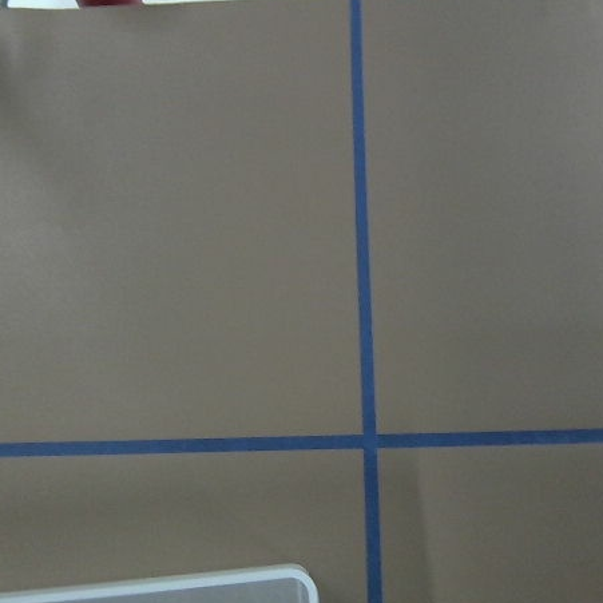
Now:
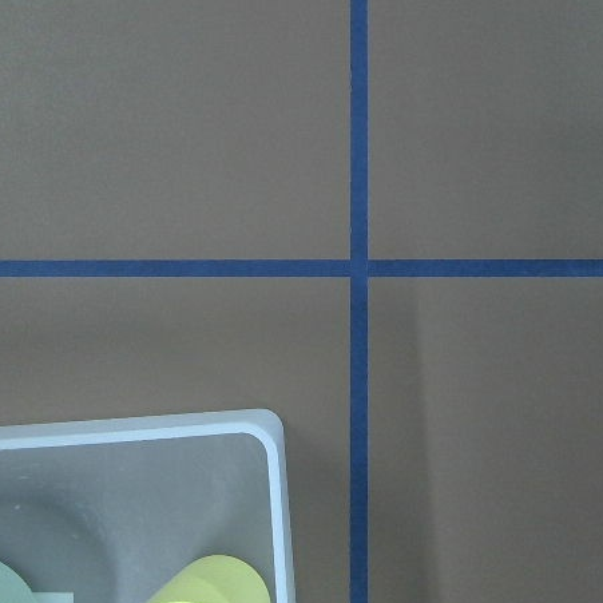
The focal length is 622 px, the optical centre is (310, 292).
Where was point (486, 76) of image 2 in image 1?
[458, 292]
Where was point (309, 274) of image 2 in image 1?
[330, 447]
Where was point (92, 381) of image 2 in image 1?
[150, 543]
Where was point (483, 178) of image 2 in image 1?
[463, 368]
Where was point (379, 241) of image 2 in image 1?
[385, 418]
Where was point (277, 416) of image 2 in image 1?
[306, 571]
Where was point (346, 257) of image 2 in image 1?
[360, 432]
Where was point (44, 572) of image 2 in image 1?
out of view
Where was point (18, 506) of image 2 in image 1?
out of view
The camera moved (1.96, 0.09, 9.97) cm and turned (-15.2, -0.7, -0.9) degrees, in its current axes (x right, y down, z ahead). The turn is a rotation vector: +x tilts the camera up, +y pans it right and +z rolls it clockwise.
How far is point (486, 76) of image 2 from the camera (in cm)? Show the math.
Match in image 1: (458, 292)
Lens distortion: small
With the camera's turn undone = (458, 292) rotated by (15.2, 0.7, 0.9) degrees = (473, 125)
Parallax in y = 125 - 76 = 49 px
Pixels from centre = 125 - 292 = -167 px
Depth = (focal length * move down - pixels from centre * move ahead) / parallax = (622 * 0.09 - (-167) * 9.97) / 49 = (55.98 - (-1664.99)) / 49 = 1720.97 / 49 = 35.1 cm
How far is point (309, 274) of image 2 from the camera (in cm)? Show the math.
Match in image 1: (330, 447)
Lens distortion: small
With the camera's turn undone = (330, 447) rotated by (15.2, 0.7, 0.9) degrees = (336, 279)
Parallax in x = 336 - 309 = 27 px
Pixels from centre = 336 - 310 = 26 px
Depth = (focal length * move right - pixels from centre * move ahead) / parallax = (622 * 1.96 - 26 * 9.97) / 27 = (1219.12 - 259.22) / 27 = 959.9 / 27 = 35.6 cm
